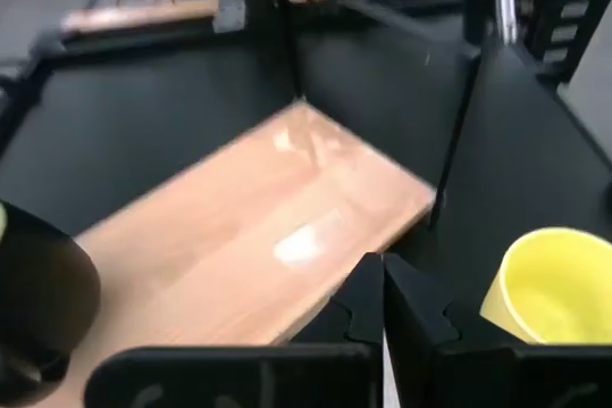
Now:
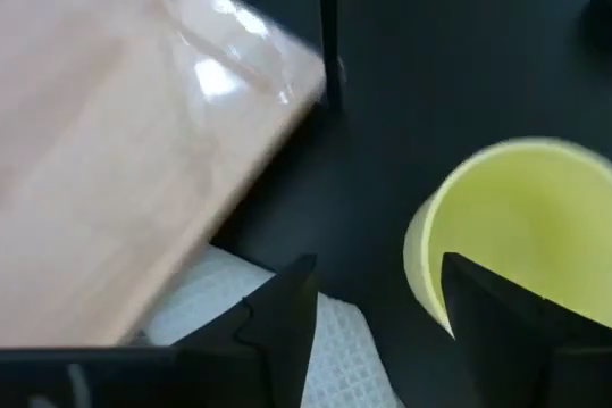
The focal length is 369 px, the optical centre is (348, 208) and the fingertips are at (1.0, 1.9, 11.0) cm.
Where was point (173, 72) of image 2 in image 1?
[333, 195]
